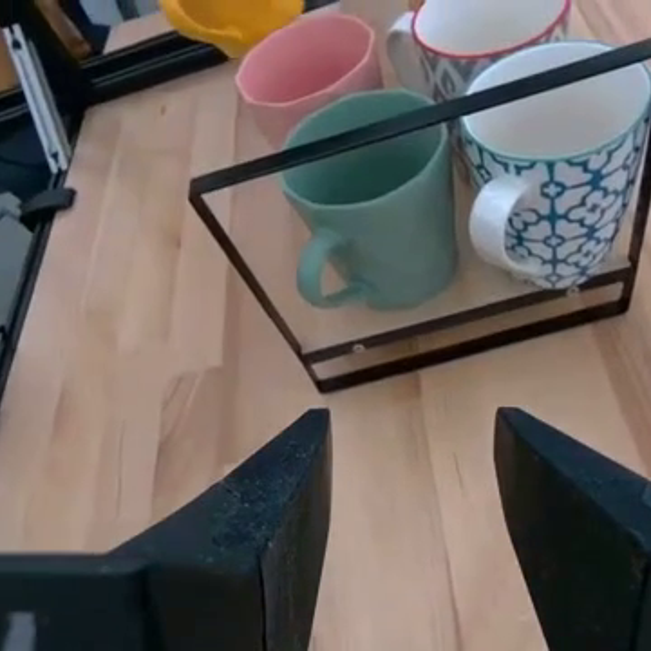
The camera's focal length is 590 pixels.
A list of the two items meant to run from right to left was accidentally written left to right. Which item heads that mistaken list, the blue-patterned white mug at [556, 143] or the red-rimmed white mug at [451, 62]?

the red-rimmed white mug

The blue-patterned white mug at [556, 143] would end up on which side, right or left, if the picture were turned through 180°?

left

